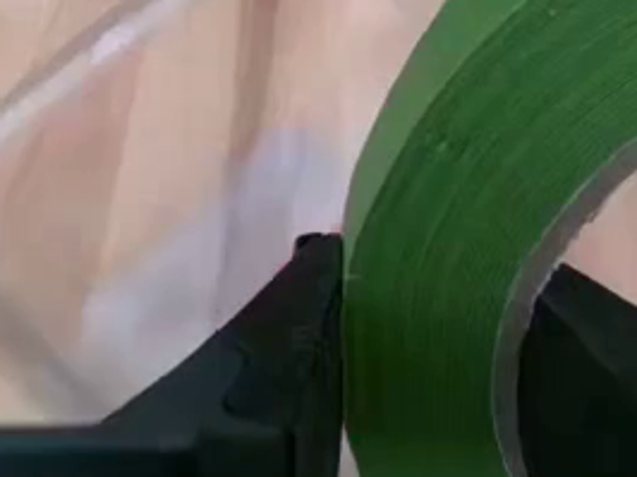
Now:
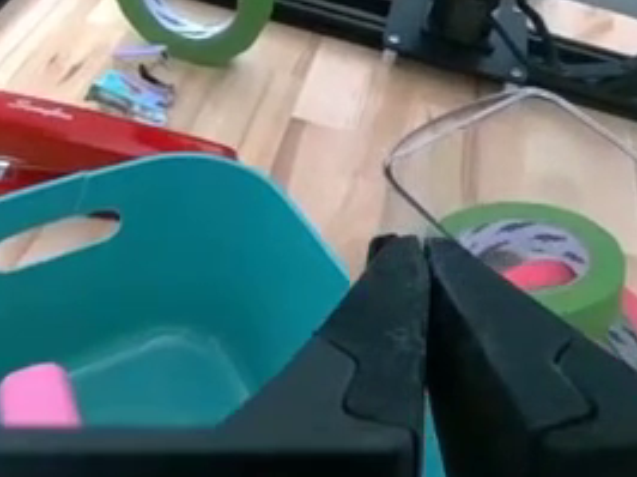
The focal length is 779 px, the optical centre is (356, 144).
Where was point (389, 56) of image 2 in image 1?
out of view
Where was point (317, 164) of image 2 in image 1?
out of view
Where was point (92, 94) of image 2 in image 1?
out of view
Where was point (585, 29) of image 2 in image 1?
out of view
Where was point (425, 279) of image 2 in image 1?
on the gripper
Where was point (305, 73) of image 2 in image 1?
out of view
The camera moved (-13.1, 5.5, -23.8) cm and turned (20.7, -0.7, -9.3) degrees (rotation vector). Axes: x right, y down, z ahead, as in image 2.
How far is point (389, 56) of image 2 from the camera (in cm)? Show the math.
In image 1: out of view, so can't triangulate
Estimated depth ≈ 67.4 cm
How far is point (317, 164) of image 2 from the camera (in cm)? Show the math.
In image 1: out of view, so can't triangulate
Estimated depth ≈ 55.7 cm
